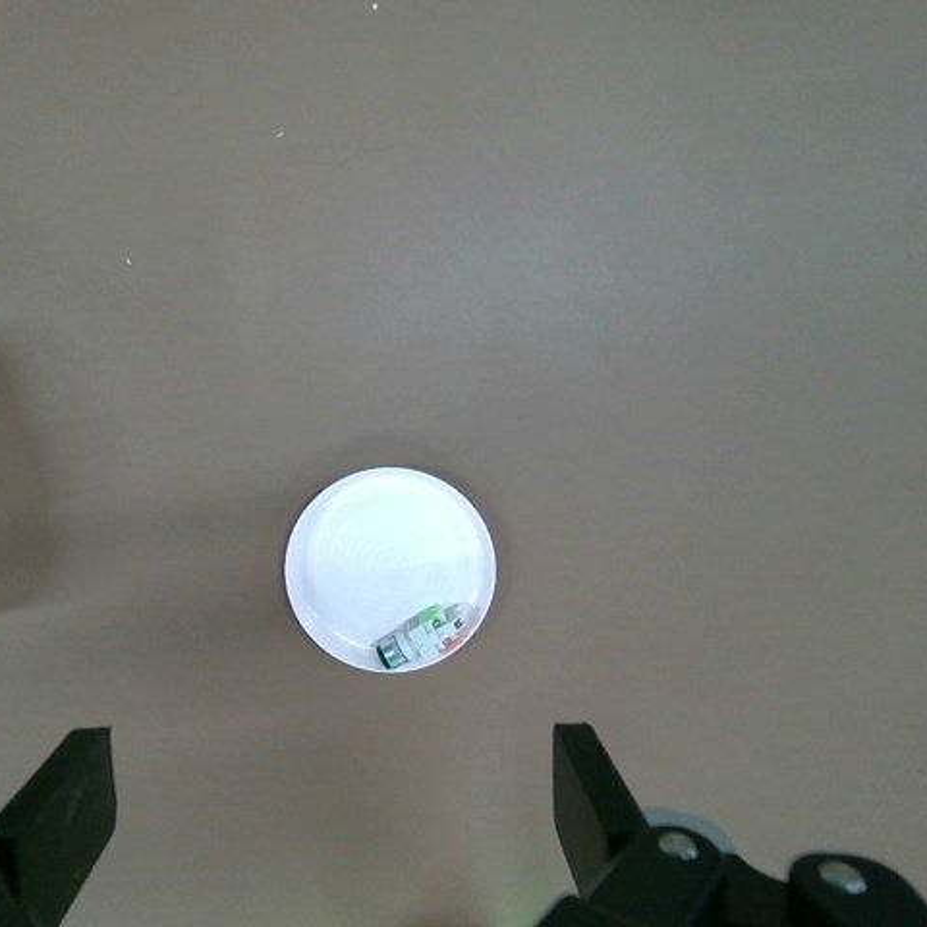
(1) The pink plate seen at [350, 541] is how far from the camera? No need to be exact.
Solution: The pink plate seen at [350, 541] sits about 66 cm away.
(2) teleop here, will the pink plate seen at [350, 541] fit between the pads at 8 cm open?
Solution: No.
